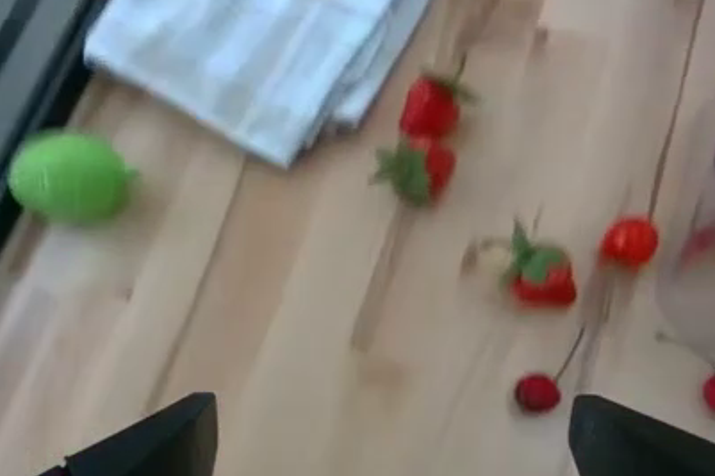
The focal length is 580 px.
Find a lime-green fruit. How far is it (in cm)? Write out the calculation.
Pixel: (66, 180)
Edges: (61, 221), (78, 134)
Size in pixels = sqrt((78 - 61)**2 + (221 - 134)**2) = 89 px
Physical size ~ 5.2 cm
Depth = focal length * physical size / size in pixels = 580 * 5.2 / 89 = 33.9 cm
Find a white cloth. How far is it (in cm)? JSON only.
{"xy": [270, 61], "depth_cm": 36.2}
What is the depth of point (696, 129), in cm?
32.9
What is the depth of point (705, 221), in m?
0.311
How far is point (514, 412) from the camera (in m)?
0.294
